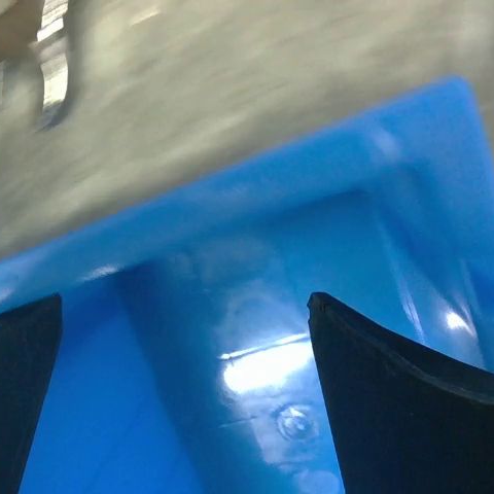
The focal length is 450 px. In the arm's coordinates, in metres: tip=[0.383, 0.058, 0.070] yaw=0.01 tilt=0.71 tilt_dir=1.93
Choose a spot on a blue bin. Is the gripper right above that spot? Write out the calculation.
Blue bin: at (359, 215)
Where the gripper would land: (224, 259)
Gap right in the picture ~ 0.058 m
Gap up in the picture ~ 0.021 m
Picture right, in the arm's axes = (cos(yaw), sin(yaw)) = (cos(0.01), sin(0.01)) = (1.000, 0.010)
Picture up, in the arm's axes = (-sin(yaw), cos(yaw)) = (-0.010, 1.000)
Move = gap right * picture right + gap up * picture up = 0.058 * (1.000, 0.010) + 0.021 * (-0.010, 1.000) = (0.058, 0.022) m
New position = tip + move = (0.383, 0.058) + (0.058, 0.022) = (0.441, 0.080) m
Length of the move = sqrt(0.058**2 + 0.022**2) = 0.062 m
Lined up (within 0.02 m)? 0.062 >= 0.02, so no
